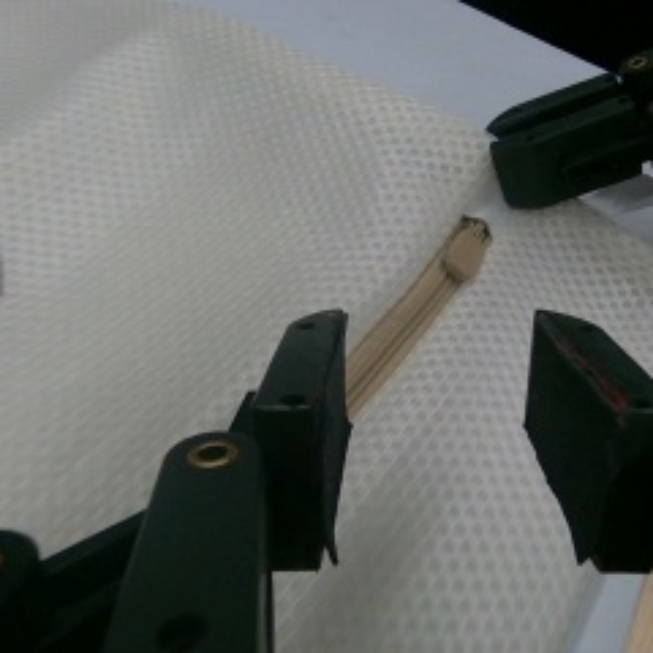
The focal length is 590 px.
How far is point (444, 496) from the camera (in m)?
0.150
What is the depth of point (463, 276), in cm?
18.4
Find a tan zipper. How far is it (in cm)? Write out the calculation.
Pixel: (404, 319)
Endpoints: (395, 302), (428, 329)
Size in pixels = sqrt((428 - 395)^2 + (329 - 302)^2) = 43 px
Real size: about 1.3 cm
Distance = focal length * real size / size in pixels = 590 * 1.3 / 43 = 17.8 cm
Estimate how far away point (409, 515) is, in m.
0.146
